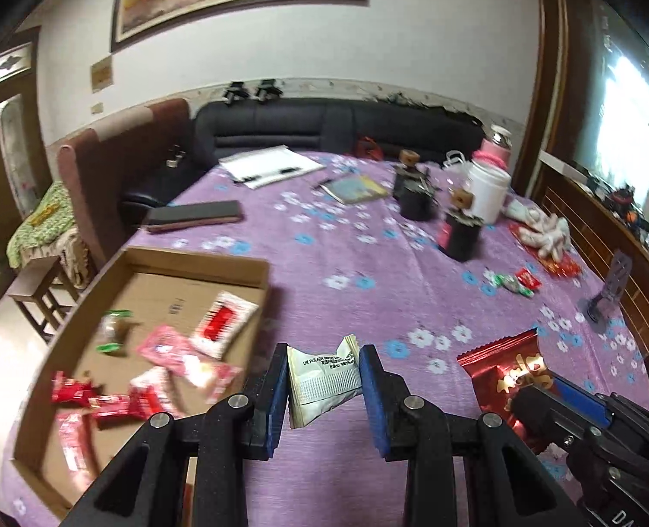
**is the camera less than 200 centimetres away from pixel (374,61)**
Yes

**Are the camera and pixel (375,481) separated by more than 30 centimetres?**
No

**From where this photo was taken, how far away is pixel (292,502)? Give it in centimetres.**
12.5 centimetres

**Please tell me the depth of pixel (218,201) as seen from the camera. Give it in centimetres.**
42.5 centimetres

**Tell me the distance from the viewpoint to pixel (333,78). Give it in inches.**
52.8 inches

